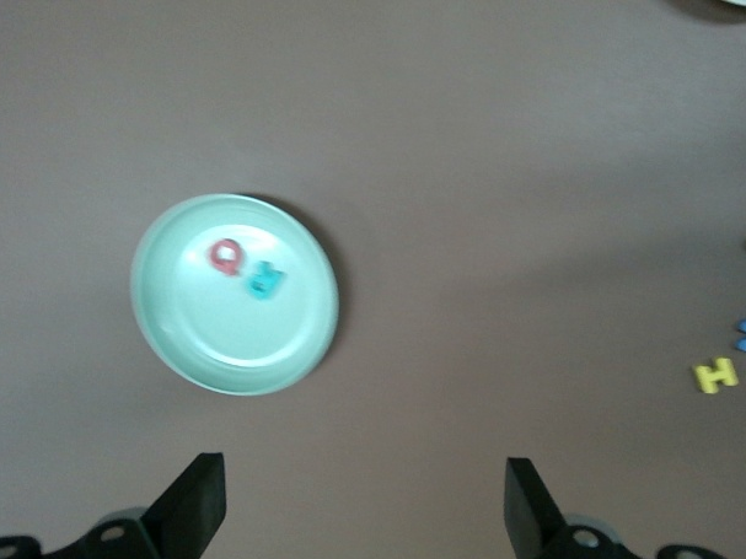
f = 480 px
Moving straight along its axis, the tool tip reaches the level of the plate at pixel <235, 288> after 0.319 meters.
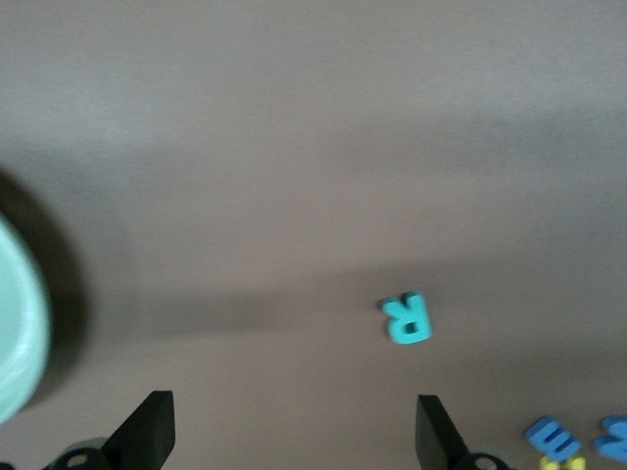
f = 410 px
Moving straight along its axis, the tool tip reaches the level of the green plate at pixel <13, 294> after 0.100 meters.
